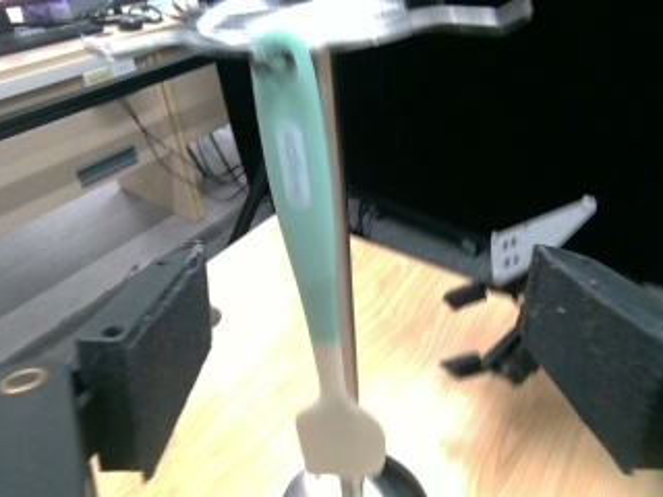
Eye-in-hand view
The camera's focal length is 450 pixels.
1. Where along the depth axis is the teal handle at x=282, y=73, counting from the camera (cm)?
about 10.7 centimeters
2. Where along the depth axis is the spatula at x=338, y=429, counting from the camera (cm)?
about 18.6 centimeters
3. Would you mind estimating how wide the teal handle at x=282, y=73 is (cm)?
about 1.6 centimeters
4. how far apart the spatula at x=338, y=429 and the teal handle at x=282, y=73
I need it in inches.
about 5.6 inches
